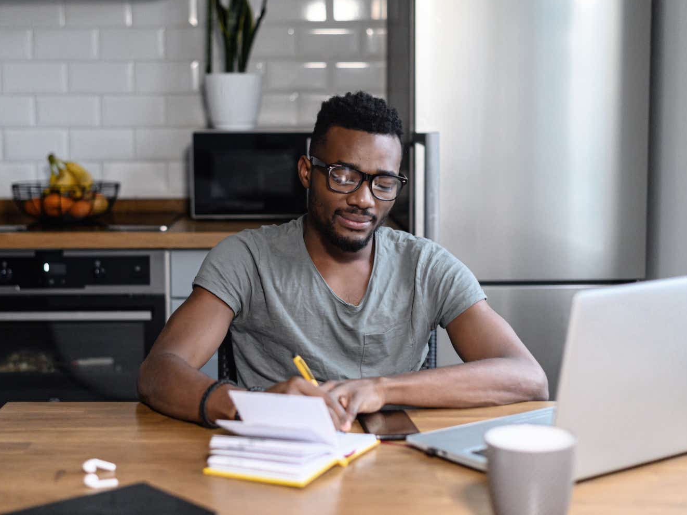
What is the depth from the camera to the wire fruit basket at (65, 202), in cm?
288.1
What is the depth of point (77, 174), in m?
3.020
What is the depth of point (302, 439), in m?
1.096
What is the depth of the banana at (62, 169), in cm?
296.3
